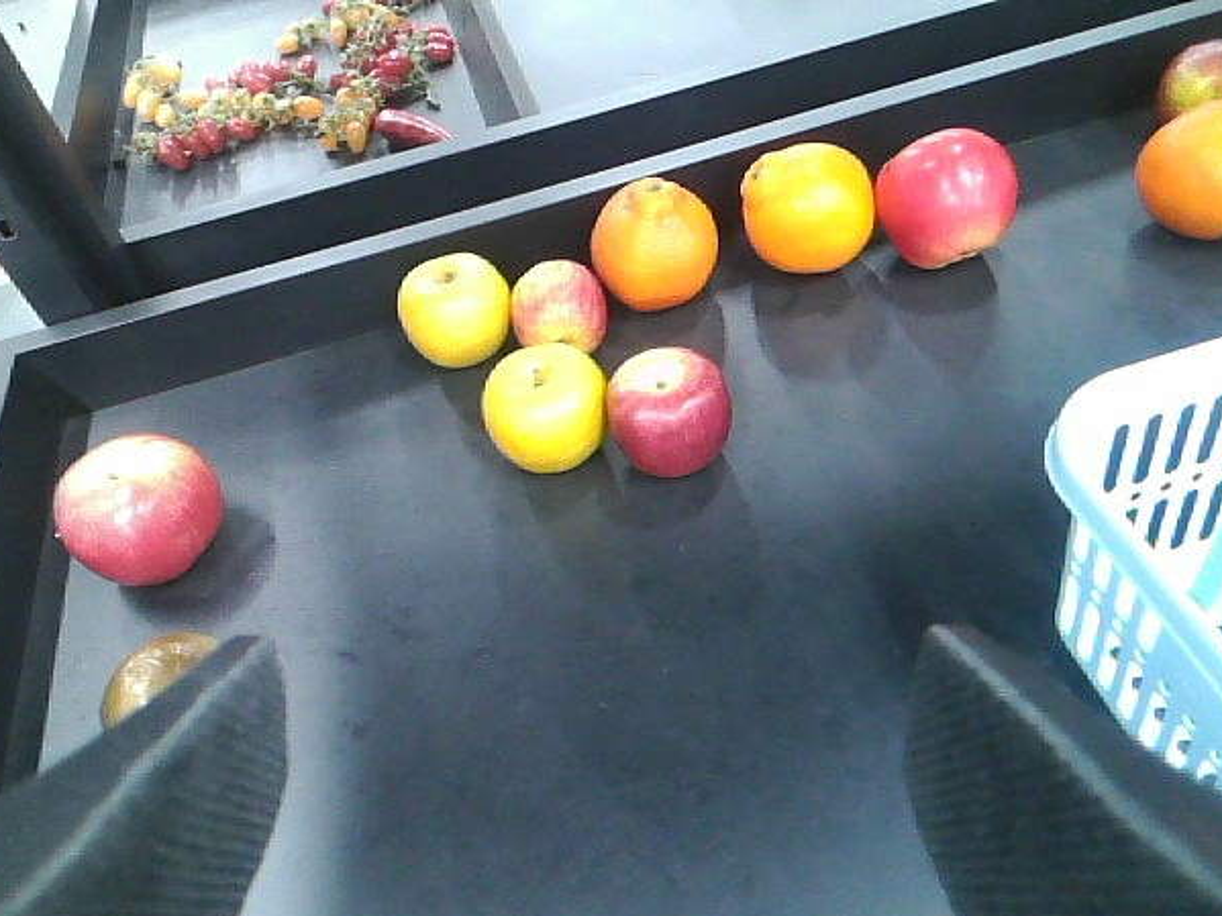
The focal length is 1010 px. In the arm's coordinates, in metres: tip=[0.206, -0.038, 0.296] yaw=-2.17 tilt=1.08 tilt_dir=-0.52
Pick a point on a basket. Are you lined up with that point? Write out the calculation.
Basket: at (1157, 447)
Going straight down, the gripper lands: below the picture
Gap right in the picture: about 0.225 m
Gap up in the picture: about 0.245 m
Picture right, in the arm's axes = (cos(yaw), sin(yaw)) = (cos(-2.17), sin(-2.17)) = (-0.564, -0.826)
Picture up, in the arm's axes = (-sin(yaw), cos(yaw)) = (0.826, -0.564)
Move = gap right * picture right + gap up * picture up = 0.225 * (-0.564, -0.826) + 0.245 * (0.826, -0.564) = (0.075, -0.324) m
Target = tip + move = (0.206, -0.038) + (0.075, -0.324) = (0.281, -0.362) m
Length of the move = sqrt(0.075^2 + (-0.324)^2) = 0.333 m
Lined up (within 0.02 m)? 0.333 >= 0.02, so no
